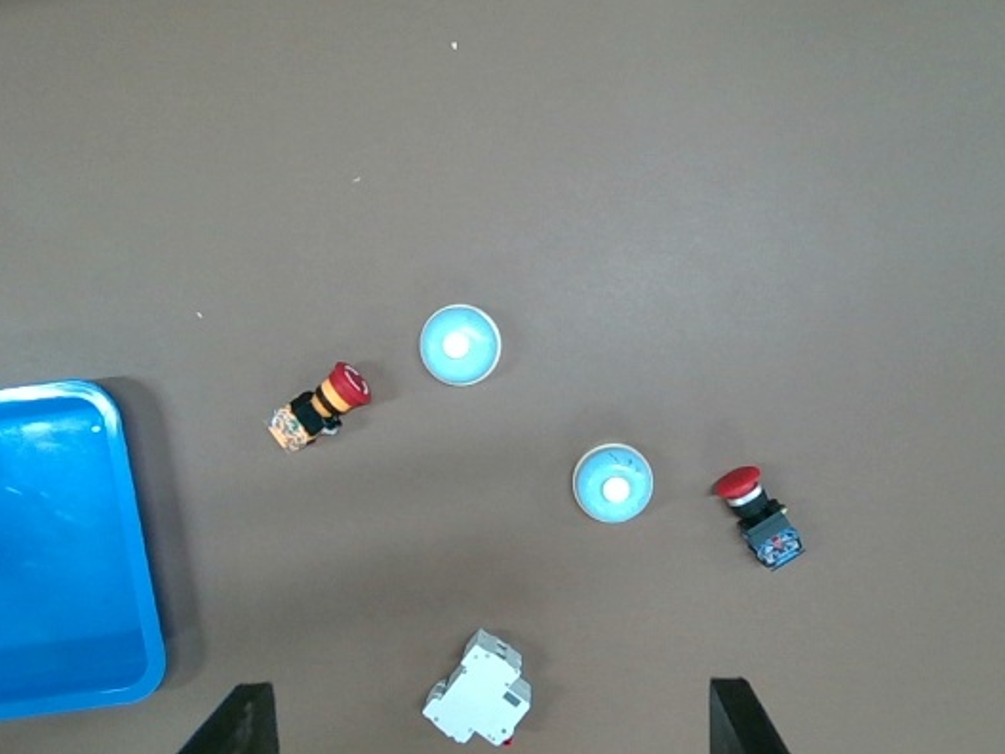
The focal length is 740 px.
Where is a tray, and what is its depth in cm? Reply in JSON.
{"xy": [44, 623], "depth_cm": 61.2}
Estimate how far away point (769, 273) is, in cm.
57.9
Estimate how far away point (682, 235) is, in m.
0.58
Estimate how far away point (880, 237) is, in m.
0.57
